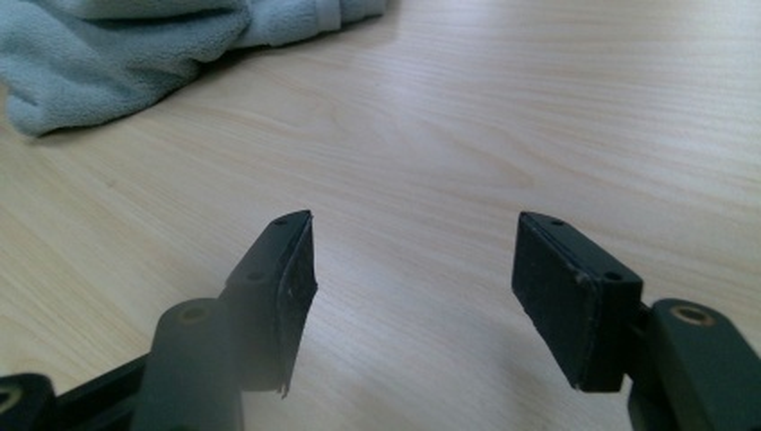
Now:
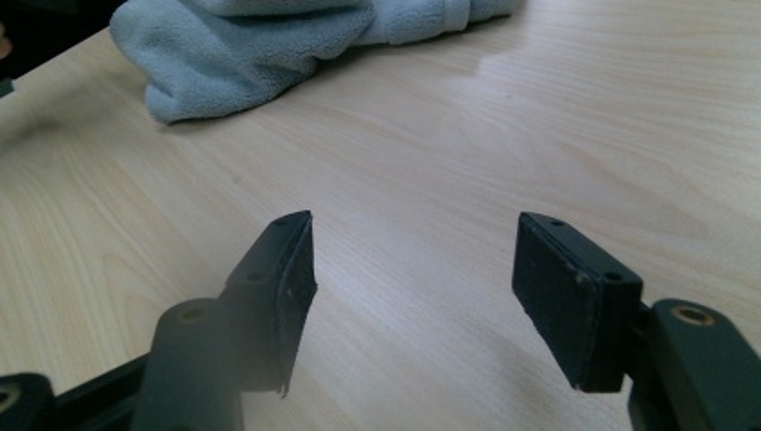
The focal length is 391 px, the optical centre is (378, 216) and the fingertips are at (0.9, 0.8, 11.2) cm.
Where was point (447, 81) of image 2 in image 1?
[324, 76]
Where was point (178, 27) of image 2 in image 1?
[38, 33]
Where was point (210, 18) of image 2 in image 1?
[74, 22]
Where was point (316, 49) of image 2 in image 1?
[193, 51]
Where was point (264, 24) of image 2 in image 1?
[134, 27]
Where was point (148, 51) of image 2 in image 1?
[4, 58]
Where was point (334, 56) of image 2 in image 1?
[214, 58]
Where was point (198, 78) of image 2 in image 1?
[66, 85]
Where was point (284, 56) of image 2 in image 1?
[158, 58]
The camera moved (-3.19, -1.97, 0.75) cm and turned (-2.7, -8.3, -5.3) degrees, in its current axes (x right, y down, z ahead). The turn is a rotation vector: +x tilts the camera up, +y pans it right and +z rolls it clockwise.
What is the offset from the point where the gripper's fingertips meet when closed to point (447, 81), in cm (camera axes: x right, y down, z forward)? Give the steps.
Same point in image 1: (324, 76)
Lens distortion: small
With the camera's turn undone = (324, 76) rotated by (2.7, 8.3, 5.3) degrees = (395, 54)
Parallax in x = 395 - 447 = -52 px
Pixels from centre = 395 - 378 = 17 px
Depth = (focal length * move right - pixels from centre * move ahead) / parallax = (391 * (-3.19) - 17 * 0.75) / (-52) = (-1247.29 - 12.75) / (-52) = -1260.04 / (-52) = 24.2 cm
Right of the camera = (x - centre x) * depth / focal length = (447 - 378) * 24.2 / 391 = 4.3 cm
Down from the camera = (y - centre y) * depth / focal length = (81 - 216) * 24.2 / 391 = -8.4 cm
Offset = (right, down, depth) - fingertips = (4.3, -8.4, 24.2) - (0.9, 0.8, 11.2) = (3.4, -9.2, 13.0) cm
Would the fingertips close on that exact spot? no
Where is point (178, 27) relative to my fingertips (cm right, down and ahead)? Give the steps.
Same point in image 1: (38, 33)
Lens distortion: small
With the camera's turn undone = (38, 33) rotated by (2.7, 8.3, 5.3) degrees = (137, 4)
Parallax in x = 137 - 178 = -41 px
Pixels from centre = 137 - 378 = -241 px
Depth = (focal length * move right - pixels from centre * move ahead) / parallax = (391 * (-3.19) - (-241) * 0.75) / (-41) = (-1247.29 - (-180.75)) / (-41) = -1066.54 / (-41) = 26.0 cm
Right of the camera ≈ -13.4 cm
Down from the camera ≈ -12.7 cm
Offset = (right, down, depth) - fingertips = (-13.4, -12.7, 26.0) - (0.9, 0.8, 11.2) = (-14.3, -13.5, 14.8) cm
Would the fingertips close on that exact spot? no
